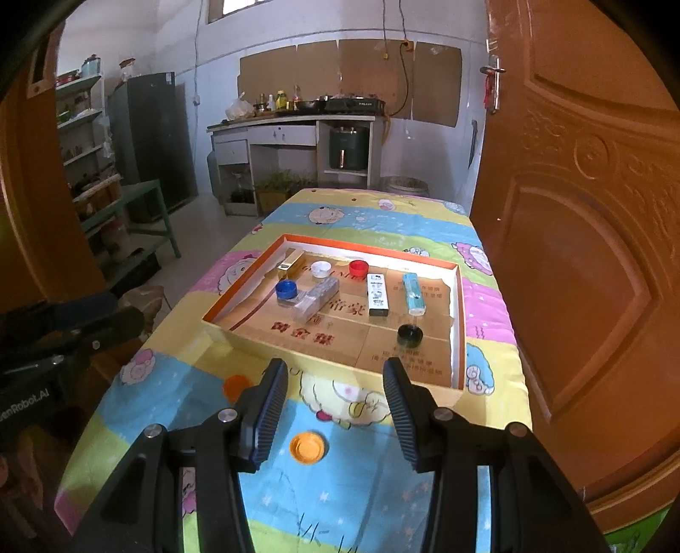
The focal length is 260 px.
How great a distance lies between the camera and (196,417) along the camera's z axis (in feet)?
0.730

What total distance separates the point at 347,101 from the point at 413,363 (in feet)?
4.789

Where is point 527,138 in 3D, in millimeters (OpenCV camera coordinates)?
(457, -383, 416)

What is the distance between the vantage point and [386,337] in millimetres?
305

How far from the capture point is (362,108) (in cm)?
115.8

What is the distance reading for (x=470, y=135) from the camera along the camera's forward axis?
1.445m

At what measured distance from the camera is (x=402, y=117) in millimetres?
1521

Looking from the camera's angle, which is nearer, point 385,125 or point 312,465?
point 312,465

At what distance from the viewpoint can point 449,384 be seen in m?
0.243

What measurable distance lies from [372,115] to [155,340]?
144.1 centimetres

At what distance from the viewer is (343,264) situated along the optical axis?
1.395 feet

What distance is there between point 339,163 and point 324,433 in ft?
5.369

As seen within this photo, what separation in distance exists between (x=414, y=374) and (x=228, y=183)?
206.0 cm

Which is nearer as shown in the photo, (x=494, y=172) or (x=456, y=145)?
(x=494, y=172)

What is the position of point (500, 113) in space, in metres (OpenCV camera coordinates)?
(0.453, -0.512, 0.487)

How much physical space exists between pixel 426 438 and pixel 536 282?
24.10 inches

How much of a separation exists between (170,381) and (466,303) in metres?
0.412

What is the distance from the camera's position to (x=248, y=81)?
1.579 metres

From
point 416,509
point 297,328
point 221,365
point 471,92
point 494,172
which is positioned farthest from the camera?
point 471,92

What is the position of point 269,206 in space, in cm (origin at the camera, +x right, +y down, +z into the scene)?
(-49.5, -65.5, 176.7)

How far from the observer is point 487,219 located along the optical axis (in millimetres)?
675

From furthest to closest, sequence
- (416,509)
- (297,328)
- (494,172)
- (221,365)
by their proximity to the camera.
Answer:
1. (494,172)
2. (297,328)
3. (221,365)
4. (416,509)

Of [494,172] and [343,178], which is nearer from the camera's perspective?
[494,172]
